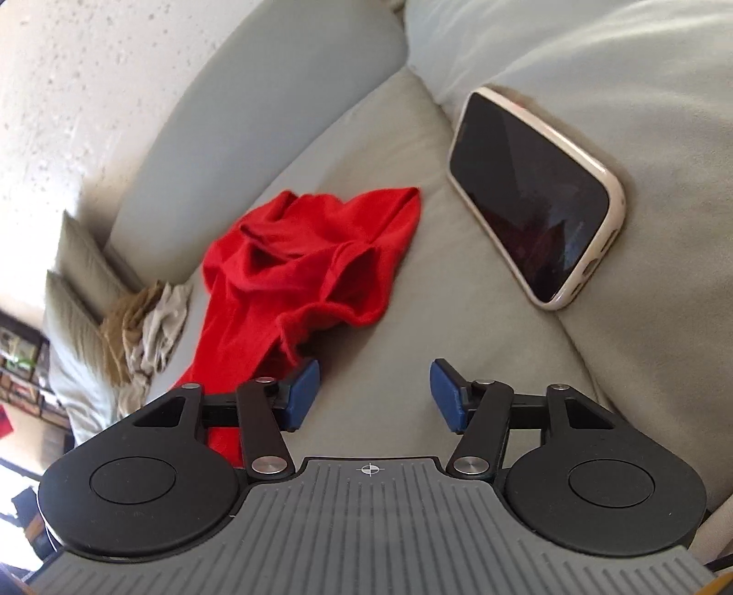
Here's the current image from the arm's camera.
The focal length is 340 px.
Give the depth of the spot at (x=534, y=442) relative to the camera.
12.4 cm or so.
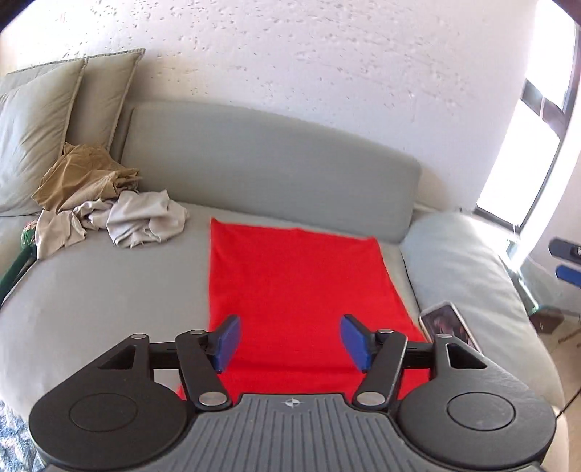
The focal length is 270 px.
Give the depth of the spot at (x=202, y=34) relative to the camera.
57.1 cm or so.
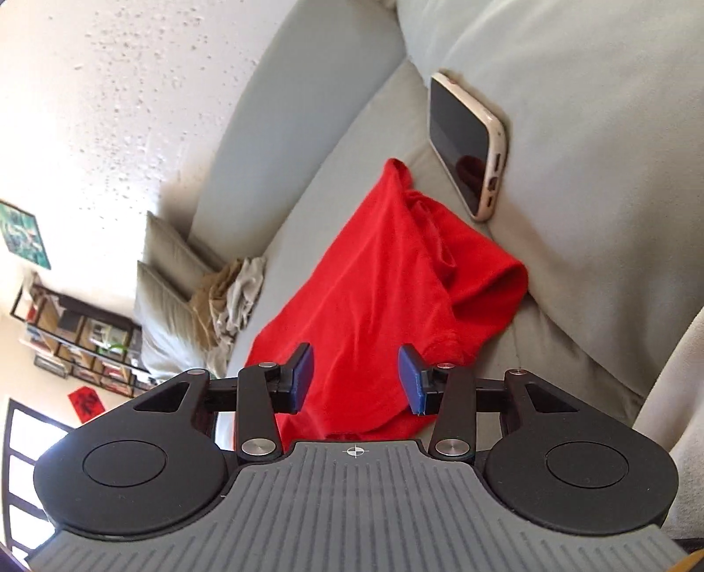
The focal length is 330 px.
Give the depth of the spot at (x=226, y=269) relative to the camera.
91.8 cm or so.
